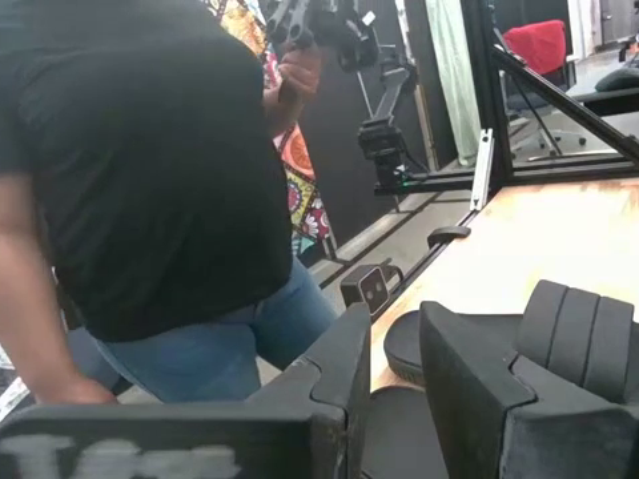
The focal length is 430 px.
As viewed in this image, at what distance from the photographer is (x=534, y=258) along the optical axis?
19.30 inches

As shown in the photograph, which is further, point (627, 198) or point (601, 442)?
point (627, 198)

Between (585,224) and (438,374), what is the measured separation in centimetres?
55.1

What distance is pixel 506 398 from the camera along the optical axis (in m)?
0.059

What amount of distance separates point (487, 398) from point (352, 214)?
10.478 ft

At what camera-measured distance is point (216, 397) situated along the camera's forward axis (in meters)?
0.682

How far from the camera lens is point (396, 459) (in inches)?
10.26

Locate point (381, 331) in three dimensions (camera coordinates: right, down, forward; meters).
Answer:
(0.065, 0.096, 0.446)

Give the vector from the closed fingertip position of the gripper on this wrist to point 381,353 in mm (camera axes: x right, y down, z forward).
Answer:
(40, 90, 304)

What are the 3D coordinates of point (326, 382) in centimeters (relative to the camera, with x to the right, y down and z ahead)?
(0.1, 2.1, 6.5)

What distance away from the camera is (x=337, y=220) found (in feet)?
10.358

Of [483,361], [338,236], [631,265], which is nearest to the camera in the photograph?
[483,361]

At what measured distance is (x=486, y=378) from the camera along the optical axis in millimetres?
65

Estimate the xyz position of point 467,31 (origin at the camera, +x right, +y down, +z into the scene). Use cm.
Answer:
(24.2, -33.9, 68.5)

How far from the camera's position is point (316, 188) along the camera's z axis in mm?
3001

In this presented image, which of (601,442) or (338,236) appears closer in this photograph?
(601,442)

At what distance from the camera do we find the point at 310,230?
294.7 centimetres

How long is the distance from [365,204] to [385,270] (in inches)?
112.47

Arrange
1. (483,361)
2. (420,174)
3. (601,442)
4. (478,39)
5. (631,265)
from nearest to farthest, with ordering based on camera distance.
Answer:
(601,442), (483,361), (631,265), (478,39), (420,174)

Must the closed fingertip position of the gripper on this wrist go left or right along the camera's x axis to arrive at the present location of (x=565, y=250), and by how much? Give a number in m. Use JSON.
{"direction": "right", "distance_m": 0.270}

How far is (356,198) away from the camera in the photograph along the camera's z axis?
127.69 inches

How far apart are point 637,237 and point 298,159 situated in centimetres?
250.1

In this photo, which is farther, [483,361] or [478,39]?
[478,39]

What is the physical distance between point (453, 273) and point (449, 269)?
1.2 cm

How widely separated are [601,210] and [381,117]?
467 mm

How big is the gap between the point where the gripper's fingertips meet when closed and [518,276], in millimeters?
414

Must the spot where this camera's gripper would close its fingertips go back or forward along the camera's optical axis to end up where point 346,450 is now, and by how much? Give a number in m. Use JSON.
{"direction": "back", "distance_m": 0.049}
